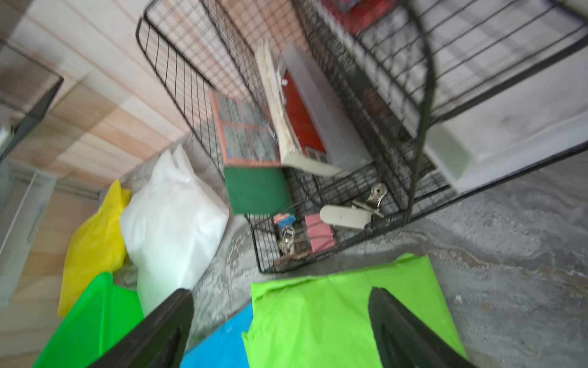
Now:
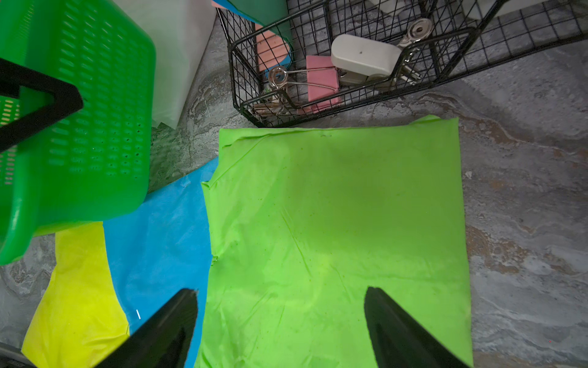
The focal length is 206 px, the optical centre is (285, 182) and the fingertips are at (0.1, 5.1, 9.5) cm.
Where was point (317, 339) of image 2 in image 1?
out of view
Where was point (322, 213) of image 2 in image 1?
[342, 359]
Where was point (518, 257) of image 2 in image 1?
out of view
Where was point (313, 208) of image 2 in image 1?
[333, 355]
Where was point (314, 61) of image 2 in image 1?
[311, 219]
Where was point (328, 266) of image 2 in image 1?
out of view
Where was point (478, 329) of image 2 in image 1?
out of view
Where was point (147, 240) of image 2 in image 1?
out of view
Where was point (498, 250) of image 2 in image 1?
out of view
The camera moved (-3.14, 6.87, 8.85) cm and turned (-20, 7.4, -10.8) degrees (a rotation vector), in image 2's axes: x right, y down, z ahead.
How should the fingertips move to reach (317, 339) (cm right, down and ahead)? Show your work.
In image 1: out of view, so can't triangulate
Estimated depth ~ 17.1 cm
Right of the camera ~ 2.7 cm
Down from the camera ~ 12.2 cm
From the fingertips = (right, down, depth) - fingertips = (2.7, 12.2, 17.1) - (0.1, 5.1, 9.5) = (2.6, 7.1, 7.6) cm
Would the fingertips close on that exact spot? no
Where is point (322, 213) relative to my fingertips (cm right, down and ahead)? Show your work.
In image 1: (342, 359)
Lens distortion: small, but non-square pixels can throw off triangulation
Estimated depth ~ 18.4 cm
Right of the camera ~ 3.3 cm
Down from the camera ~ 2.6 cm
From the fingertips = (right, down, depth) - fingertips = (3.3, 2.6, 18.4) - (0.1, 5.1, 9.5) = (3.2, -2.5, 8.9) cm
Would the fingertips close on that exact spot? no
